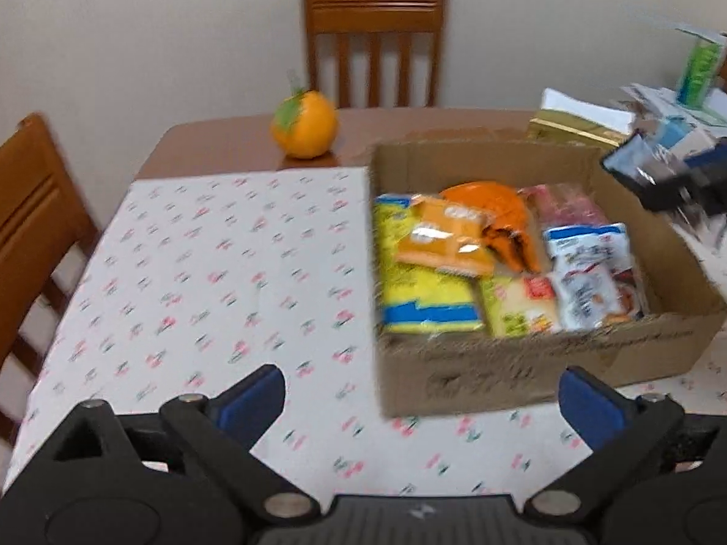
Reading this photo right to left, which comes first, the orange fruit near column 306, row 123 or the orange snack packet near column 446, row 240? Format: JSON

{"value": "the orange snack packet"}

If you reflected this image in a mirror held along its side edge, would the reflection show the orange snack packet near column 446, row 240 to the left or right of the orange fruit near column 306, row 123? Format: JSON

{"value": "left"}

